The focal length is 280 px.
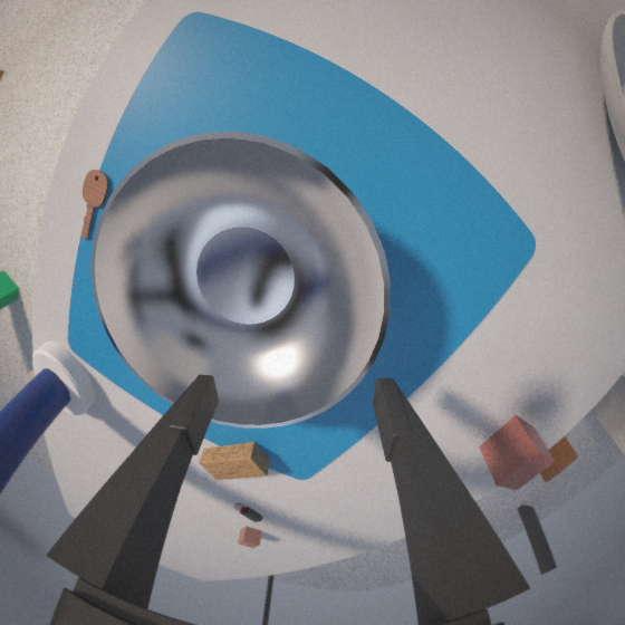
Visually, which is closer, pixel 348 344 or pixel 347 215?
pixel 347 215

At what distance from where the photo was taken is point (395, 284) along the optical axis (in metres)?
0.171

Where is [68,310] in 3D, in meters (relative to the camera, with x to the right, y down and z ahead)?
(-0.227, -0.002, 0.194)

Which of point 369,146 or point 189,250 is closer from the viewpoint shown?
point 369,146

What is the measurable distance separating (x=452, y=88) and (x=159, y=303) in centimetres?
22.9

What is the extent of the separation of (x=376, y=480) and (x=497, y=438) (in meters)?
0.137

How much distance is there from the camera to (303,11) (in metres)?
0.099

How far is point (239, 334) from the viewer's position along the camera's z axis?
0.609 feet

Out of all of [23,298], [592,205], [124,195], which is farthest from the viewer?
[23,298]

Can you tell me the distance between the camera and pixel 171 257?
0.160 m

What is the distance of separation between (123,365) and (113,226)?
14.9 cm

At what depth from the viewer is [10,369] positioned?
1.340 m

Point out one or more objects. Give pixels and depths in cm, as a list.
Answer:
- key (94,196): 14.7 cm
- block (249,537): 33.1 cm
- plug (248,512): 30.1 cm
- box (234,461): 22.7 cm
- bowl (241,277): 16.9 cm
- cube (516,454): 19.5 cm

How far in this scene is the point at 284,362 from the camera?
0.589 feet

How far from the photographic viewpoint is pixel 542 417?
0.226m

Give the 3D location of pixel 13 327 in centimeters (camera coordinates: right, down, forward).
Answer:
(-201.9, 10.2, 113.9)

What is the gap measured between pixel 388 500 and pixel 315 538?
0.174 m

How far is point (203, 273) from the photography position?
6.67 inches
